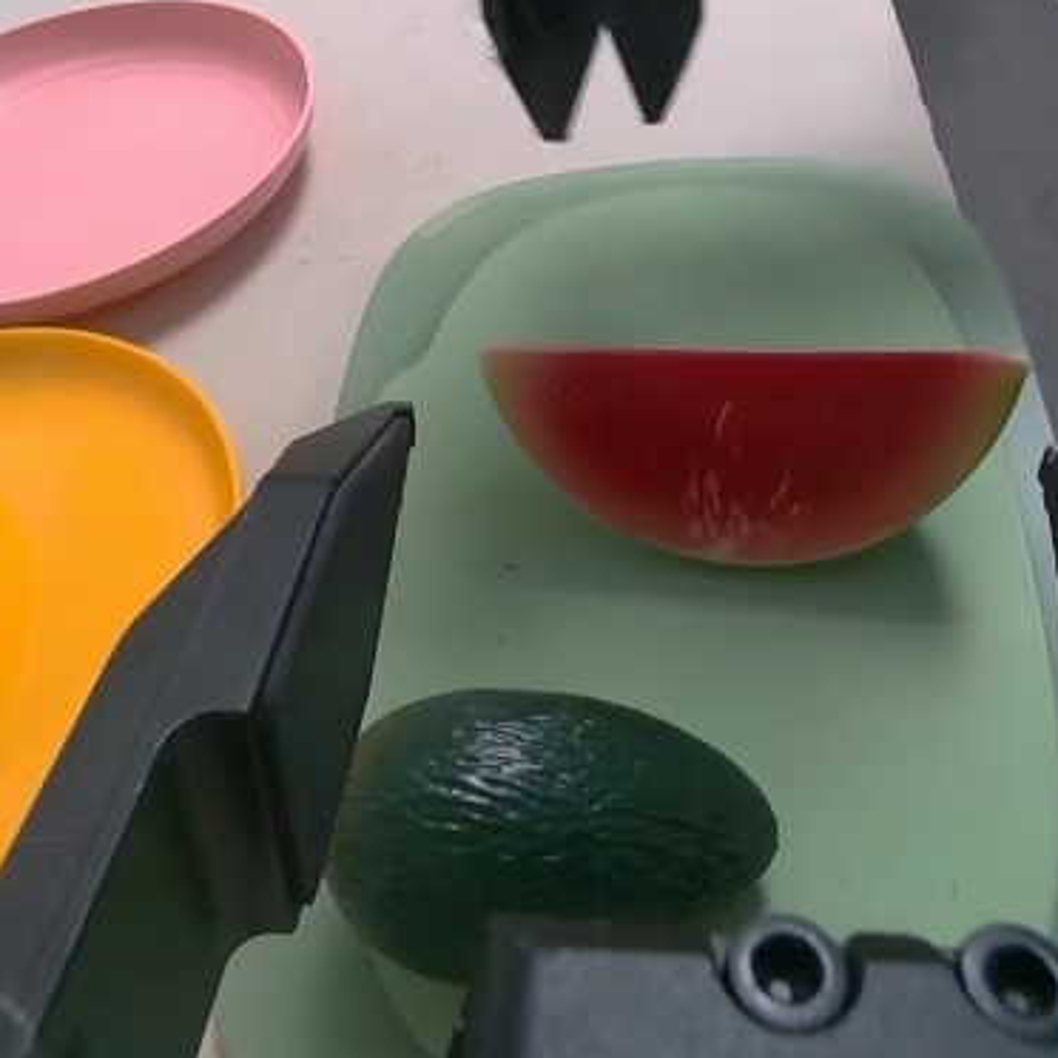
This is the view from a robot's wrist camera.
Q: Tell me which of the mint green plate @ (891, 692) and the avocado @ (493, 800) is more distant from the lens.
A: the mint green plate
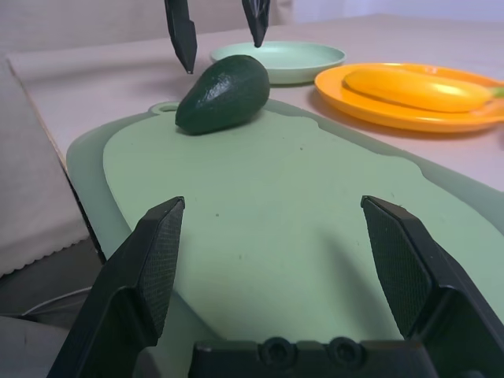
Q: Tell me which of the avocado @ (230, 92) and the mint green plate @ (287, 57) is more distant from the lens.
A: the mint green plate
